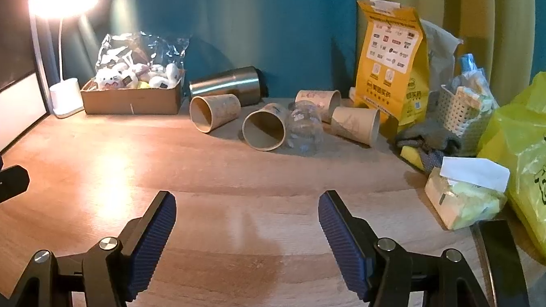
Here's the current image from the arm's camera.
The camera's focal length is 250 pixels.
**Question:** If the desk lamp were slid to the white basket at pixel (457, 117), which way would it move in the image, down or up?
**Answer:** down

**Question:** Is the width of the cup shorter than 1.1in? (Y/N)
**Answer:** N

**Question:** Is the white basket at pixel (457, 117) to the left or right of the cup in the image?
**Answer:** right

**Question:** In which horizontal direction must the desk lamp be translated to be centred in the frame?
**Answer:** right

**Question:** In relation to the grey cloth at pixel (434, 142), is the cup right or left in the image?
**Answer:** left

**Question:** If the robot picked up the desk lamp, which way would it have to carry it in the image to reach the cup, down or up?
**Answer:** down

